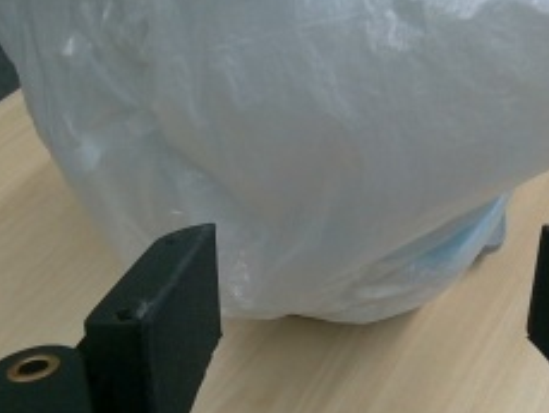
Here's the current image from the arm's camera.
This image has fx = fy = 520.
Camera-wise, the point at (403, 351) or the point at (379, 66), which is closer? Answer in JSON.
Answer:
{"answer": "point at (379, 66)"}
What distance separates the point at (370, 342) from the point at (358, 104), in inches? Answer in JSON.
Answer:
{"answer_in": 8.5}
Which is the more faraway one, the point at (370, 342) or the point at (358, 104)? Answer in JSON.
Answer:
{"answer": "point at (370, 342)"}
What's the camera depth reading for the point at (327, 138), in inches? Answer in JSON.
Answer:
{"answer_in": 5.7}
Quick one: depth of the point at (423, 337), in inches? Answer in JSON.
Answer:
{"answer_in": 12.5}
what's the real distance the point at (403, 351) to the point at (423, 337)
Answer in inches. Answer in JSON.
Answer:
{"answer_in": 0.6}
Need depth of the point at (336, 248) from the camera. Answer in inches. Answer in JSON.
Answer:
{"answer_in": 7.0}
